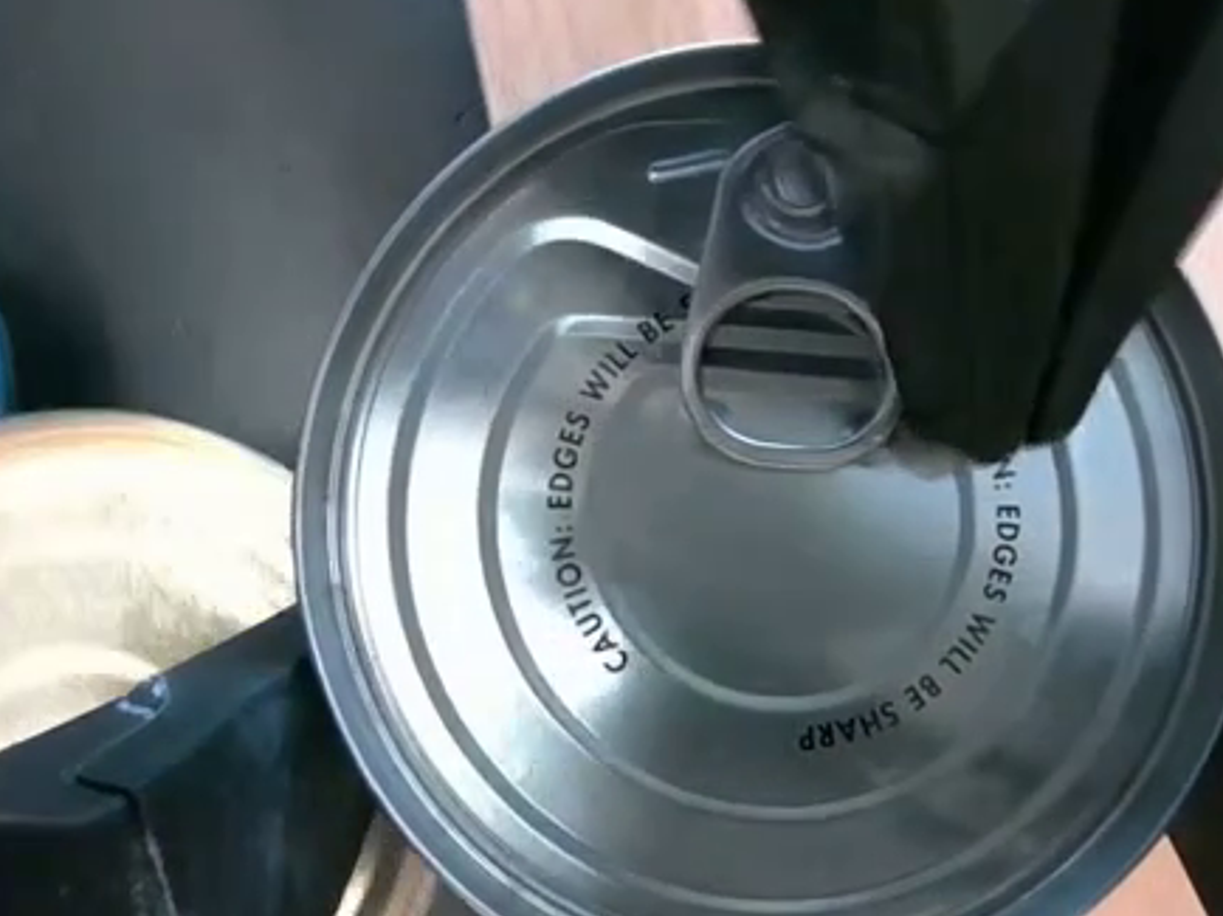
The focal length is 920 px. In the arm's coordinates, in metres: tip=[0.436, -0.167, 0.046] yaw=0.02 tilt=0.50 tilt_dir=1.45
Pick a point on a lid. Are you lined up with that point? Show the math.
Lid: at (781, 717)
Where the gripper would land: (776, 617)
Offset right in the picture ~ -0.004 m
Offset up in the picture ~ -0.007 m
Picture right, in the arm's axes = (cos(yaw), sin(yaw)) = (cos(0.02), sin(0.02)) = (1.000, 0.020)
Picture up, in the arm's axes = (-sin(yaw), cos(yaw)) = (-0.020, 1.000)
Move = offset right * picture right + offset up * picture up = -0.004 * (1.000, 0.020) + (-0.007) * (-0.020, 1.000) = (-0.004, -0.007) m
Target = tip + move = (0.436, -0.167) + (-0.004, -0.007) = (0.432, -0.174) m
Distance to move = sqrt((-0.004)**2 + (-0.007)**2) = 0.008 m
Lined up (within 0.02 m)? 0.008 < 0.02, so yes
